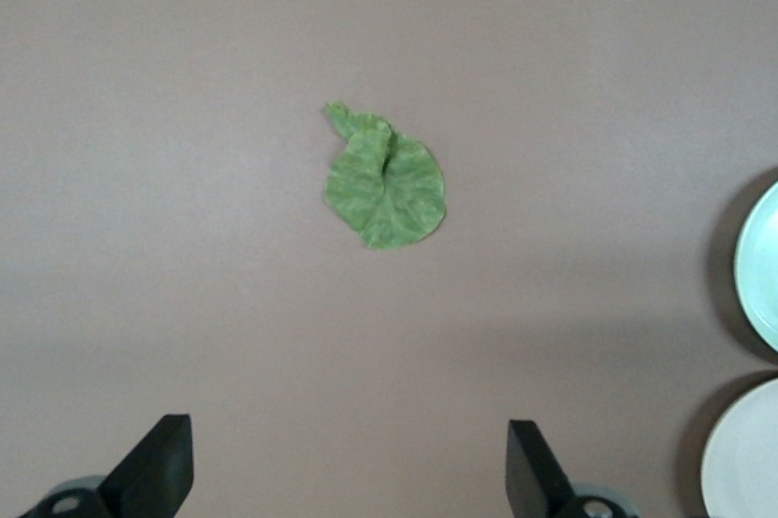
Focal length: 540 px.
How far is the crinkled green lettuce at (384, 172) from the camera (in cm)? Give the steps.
True span ≈ 12.0 cm
Edges: (384, 119), (384, 247)
Apparent span = 247 − 119 = 128 px
Distance from the camera = focal length × true span ÷ apparent span = 540 × 12.0 ÷ 128 = 50.6 cm
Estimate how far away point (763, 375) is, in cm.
50.6
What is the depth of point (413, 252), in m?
0.511
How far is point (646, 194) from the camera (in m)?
0.501
